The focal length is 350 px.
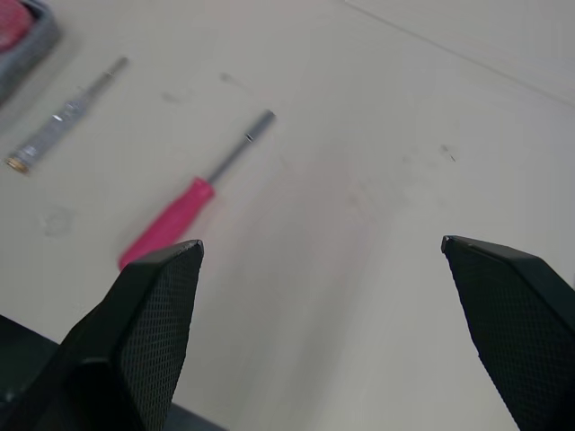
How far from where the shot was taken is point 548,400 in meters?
0.062

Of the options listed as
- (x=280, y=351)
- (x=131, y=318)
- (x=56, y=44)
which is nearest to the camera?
(x=131, y=318)

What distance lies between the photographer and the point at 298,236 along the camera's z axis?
278mm

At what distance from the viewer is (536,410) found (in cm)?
6.5

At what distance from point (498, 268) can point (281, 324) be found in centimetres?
19.7

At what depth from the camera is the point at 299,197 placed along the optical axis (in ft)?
0.952

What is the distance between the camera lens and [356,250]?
11.09 inches

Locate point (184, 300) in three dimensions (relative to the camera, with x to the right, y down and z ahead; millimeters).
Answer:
(-25, 20, 85)

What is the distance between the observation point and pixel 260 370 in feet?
0.789

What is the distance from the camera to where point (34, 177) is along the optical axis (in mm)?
262

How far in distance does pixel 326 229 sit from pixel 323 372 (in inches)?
4.18

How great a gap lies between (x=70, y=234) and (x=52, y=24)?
0.186m

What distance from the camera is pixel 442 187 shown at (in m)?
0.317

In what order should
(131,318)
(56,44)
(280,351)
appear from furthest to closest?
(56,44), (280,351), (131,318)

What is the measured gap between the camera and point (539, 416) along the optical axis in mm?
64

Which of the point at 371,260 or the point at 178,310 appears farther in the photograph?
the point at 371,260

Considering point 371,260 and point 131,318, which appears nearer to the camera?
point 131,318

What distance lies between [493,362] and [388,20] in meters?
0.404

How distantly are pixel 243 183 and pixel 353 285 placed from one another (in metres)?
0.118

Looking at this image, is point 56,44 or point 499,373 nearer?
point 499,373

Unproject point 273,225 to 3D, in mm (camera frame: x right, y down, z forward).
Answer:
(-11, 7, 278)

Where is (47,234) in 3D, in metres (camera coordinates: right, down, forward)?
(-0.171, 0.013, 0.249)

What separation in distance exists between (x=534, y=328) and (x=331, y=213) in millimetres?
227
